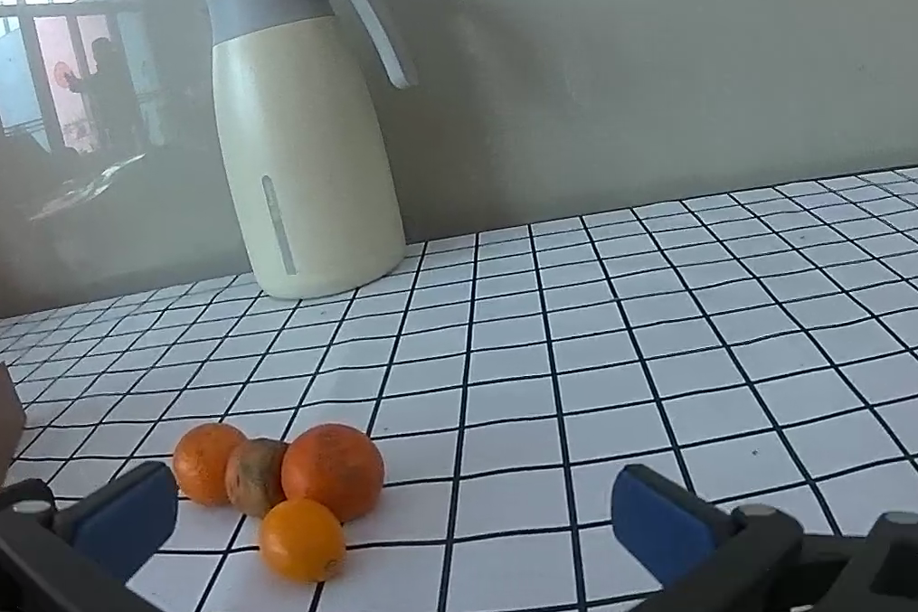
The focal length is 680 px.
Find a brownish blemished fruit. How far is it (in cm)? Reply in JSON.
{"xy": [255, 475], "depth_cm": 27.1}
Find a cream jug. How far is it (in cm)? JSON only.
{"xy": [305, 131], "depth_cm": 49.3}
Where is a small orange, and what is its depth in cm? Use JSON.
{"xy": [302, 538], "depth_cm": 23.1}
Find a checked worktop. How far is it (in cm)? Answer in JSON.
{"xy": [685, 384], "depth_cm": 30.5}
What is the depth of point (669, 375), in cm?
31.8
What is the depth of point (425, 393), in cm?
36.0
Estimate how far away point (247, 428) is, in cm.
36.6
